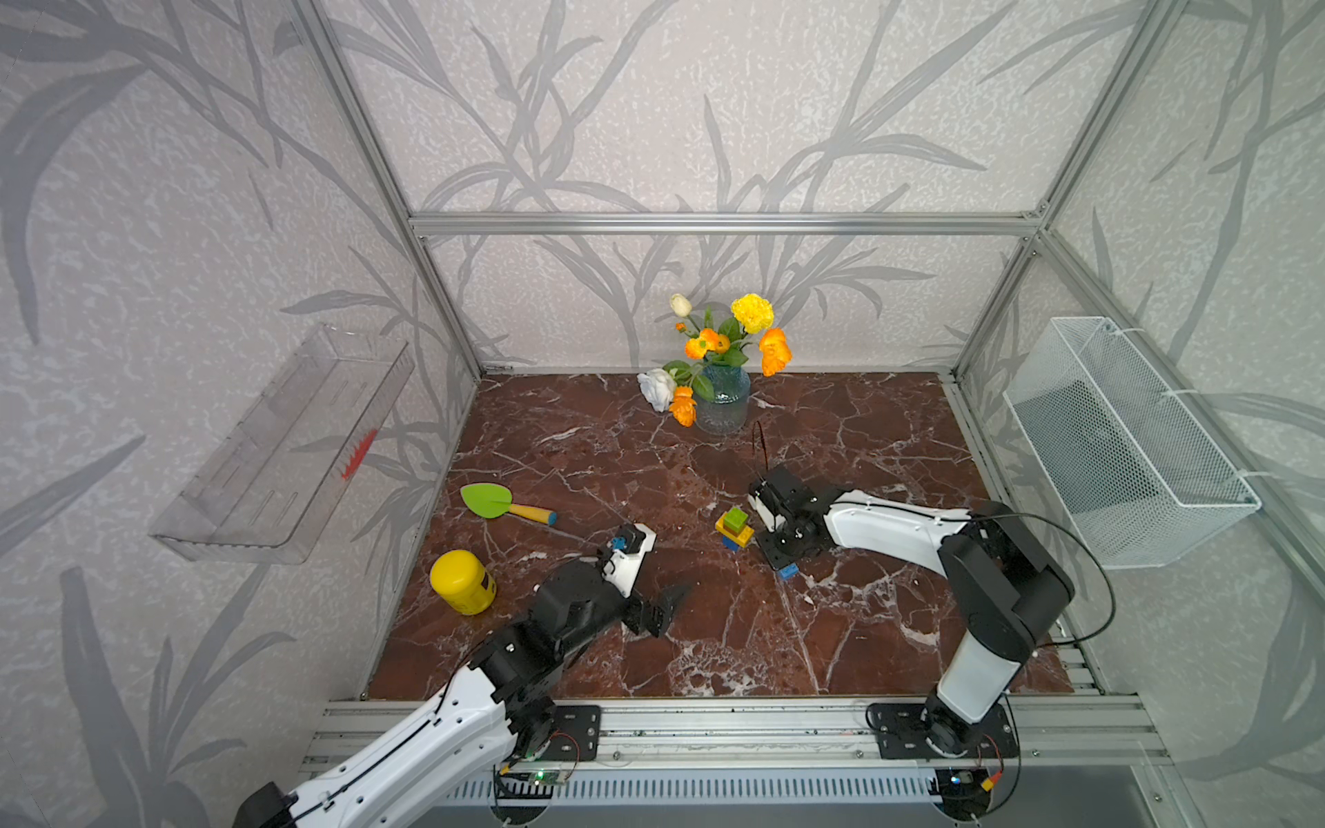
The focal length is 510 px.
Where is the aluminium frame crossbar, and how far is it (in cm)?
(416, 226), 95.0 cm
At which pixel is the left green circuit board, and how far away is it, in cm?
(539, 776), 71.7 cm
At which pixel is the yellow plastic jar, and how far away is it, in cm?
(459, 577), 79.9 cm
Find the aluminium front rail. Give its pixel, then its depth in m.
(1078, 733), 0.767 m
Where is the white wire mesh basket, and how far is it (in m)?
(1149, 505), 0.619 m
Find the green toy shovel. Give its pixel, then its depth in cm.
(486, 500), 100.4 cm
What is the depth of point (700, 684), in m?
0.799
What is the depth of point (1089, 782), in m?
0.715
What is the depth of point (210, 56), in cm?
59.4
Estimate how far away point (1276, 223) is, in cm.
60.0
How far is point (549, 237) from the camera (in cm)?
100.2
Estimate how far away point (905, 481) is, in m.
1.038
